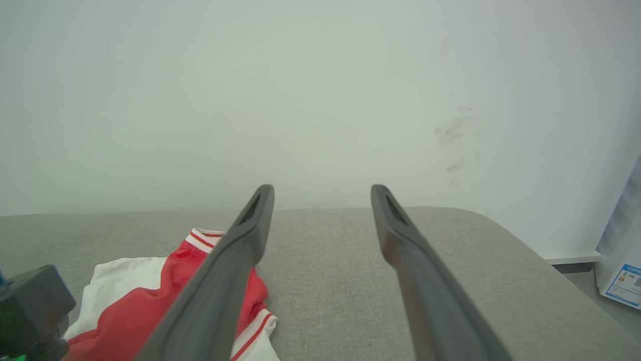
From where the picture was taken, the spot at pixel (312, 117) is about 573 mm away.
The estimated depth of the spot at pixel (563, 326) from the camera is 232 mm.
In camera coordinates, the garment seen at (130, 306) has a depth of 208 mm.
